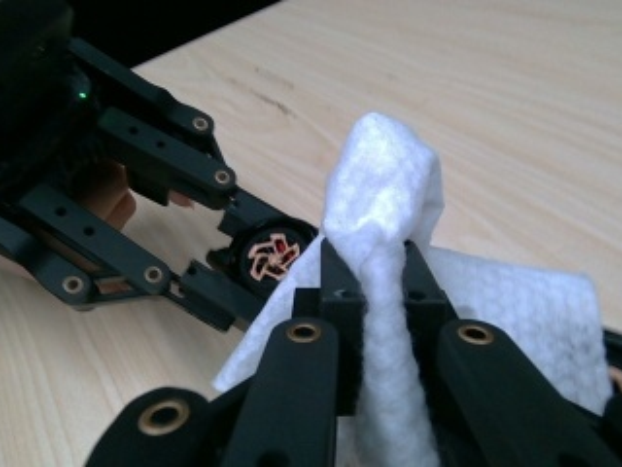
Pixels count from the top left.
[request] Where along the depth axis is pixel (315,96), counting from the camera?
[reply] 32.0cm
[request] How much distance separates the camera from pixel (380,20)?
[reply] 39.6cm
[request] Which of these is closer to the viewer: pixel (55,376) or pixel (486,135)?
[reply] pixel (55,376)
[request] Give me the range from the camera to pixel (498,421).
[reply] 4.9cm
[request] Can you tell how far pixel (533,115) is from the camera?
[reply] 25.8cm
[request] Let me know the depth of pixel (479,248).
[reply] 19.8cm
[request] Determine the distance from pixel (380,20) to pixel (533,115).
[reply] 20.2cm
